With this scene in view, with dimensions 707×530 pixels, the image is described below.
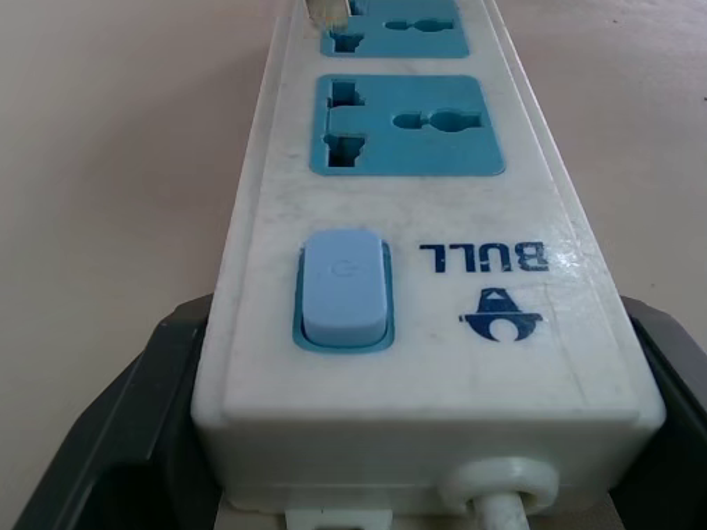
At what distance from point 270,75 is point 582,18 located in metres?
0.144

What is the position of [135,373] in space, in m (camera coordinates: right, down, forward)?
(-0.028, 0.014, 0.071)

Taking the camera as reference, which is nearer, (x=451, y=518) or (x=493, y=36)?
(x=451, y=518)

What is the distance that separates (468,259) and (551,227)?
0.59 inches

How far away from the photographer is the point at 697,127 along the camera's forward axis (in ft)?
0.515

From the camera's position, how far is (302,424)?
6.3cm

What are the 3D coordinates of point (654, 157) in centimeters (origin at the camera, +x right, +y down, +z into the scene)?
(8.0, -2.9, 14.6)

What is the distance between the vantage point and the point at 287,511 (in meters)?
0.081

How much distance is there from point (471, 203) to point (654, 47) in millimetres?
150

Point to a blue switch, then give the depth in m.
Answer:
(345, 288), 0.070 m

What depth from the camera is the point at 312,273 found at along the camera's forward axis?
0.234 ft

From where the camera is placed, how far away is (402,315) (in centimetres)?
7.1

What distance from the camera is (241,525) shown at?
8.2 centimetres

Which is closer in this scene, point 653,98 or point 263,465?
point 263,465

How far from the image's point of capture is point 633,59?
0.601ft

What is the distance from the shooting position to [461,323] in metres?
0.071

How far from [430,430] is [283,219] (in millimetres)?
38

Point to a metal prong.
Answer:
[323, 0]
